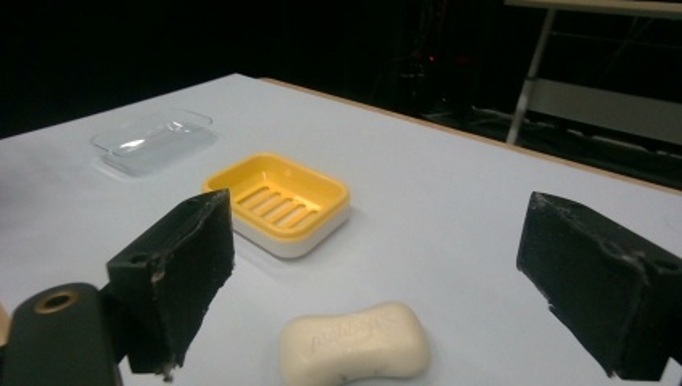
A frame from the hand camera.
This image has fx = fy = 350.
Input: Pixel (430, 245) — depth in meters?
Output: 0.321 metres
Input: Between pixel (428, 166) and the cream waisted bar seen at (354, 348), what's closest to the camera?
Output: the cream waisted bar seen at (354, 348)
Input: Estimate the camera's range to pixel (499, 349). Report lengths in meters.
Output: 0.236 metres
Input: Let me check the distance from pixel (597, 89) to the cream waisted bar seen at (354, 348). Report lengths in meters.
Output: 1.815 metres
Input: How far off is pixel (552, 290) from whoever took this picture in meters?
Output: 0.083 metres
Input: Pixel (597, 89) is it farther from camera than pixel (579, 197)? Return a boolean.
Output: true
Input: What's the z-distance of pixel (357, 121) from the camera in meters?
Output: 0.556 metres
Input: How far would I have to move to get from pixel (357, 121) to pixel (428, 166) in a straight line in meters?
Output: 0.165 metres
